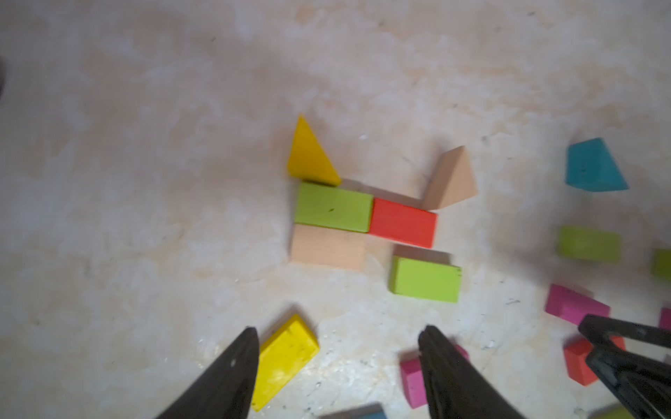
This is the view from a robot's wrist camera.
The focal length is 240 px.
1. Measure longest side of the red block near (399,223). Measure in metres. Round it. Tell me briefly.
Measured end to end, the red block near (399,223) is approximately 0.06 m.
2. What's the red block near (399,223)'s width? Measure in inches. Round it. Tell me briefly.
The width of the red block near (399,223) is 1 in.
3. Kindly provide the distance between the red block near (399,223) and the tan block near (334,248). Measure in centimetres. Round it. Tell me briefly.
The red block near (399,223) and the tan block near (334,248) are 6 cm apart.
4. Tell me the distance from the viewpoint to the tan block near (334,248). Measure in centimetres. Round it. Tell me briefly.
From where the picture was taken, the tan block near (334,248) is about 19 cm away.
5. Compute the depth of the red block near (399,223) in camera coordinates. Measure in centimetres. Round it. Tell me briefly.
The range from the camera to the red block near (399,223) is 20 cm.
